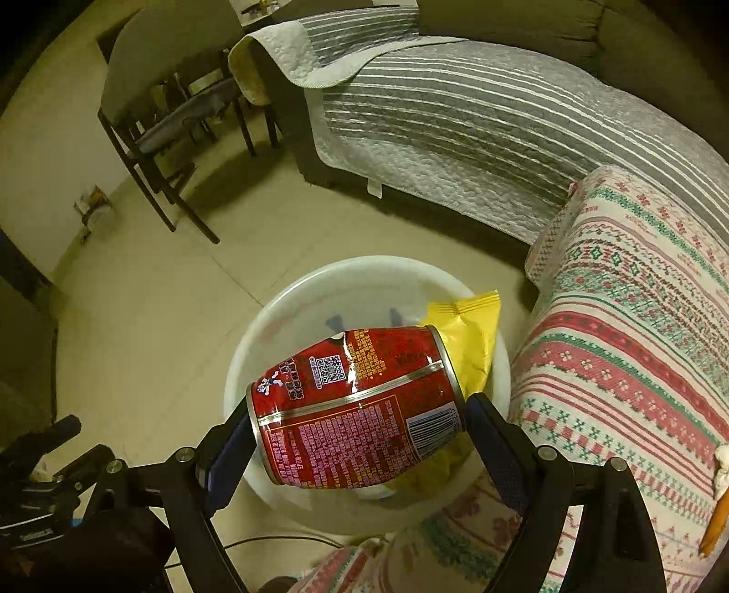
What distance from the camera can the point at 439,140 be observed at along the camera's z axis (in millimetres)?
375

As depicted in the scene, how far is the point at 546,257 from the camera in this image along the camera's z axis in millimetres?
336

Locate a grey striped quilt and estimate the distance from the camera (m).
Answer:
(456, 114), 0.316 m

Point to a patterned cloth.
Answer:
(629, 329)

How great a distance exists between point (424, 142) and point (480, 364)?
416 mm

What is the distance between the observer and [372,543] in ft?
0.99

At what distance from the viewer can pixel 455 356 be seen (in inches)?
5.74

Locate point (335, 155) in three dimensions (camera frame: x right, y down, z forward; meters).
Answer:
(-0.073, -0.378, 0.564)

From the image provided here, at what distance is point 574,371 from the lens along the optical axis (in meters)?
0.12

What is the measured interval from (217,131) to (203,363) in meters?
2.02

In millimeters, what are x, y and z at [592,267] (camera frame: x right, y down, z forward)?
(162, -38, 151)

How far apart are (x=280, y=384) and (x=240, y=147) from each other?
1.60 metres

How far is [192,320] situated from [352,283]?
61.2 cm

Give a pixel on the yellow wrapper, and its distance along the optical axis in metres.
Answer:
(469, 333), 0.148 metres

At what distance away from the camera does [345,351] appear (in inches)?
4.06

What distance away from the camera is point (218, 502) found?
0.203 ft

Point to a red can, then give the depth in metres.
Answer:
[356, 406], 0.094 metres

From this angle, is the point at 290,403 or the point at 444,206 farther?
the point at 444,206

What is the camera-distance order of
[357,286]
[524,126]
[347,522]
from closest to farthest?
[347,522]
[357,286]
[524,126]

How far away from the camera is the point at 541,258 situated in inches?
13.65

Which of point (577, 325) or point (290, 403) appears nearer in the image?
point (290, 403)
